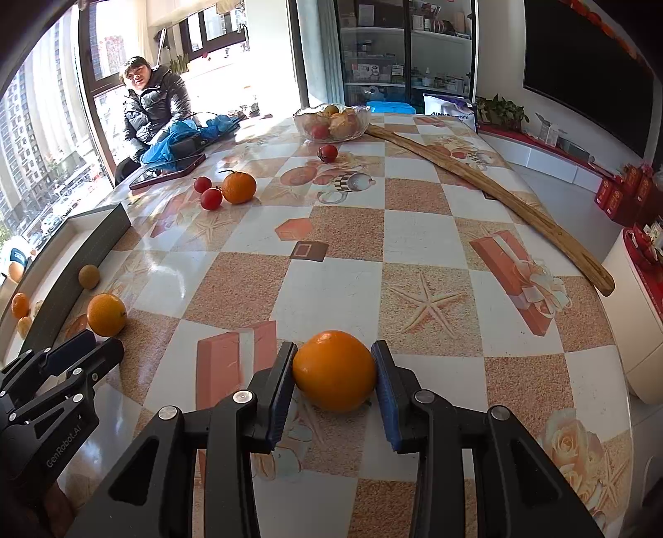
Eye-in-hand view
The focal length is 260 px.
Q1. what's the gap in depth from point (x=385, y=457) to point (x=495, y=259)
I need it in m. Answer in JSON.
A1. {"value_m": 0.073}

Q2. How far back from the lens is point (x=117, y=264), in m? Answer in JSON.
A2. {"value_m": 0.199}

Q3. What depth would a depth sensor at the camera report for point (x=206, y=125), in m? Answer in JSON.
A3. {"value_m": 0.424}

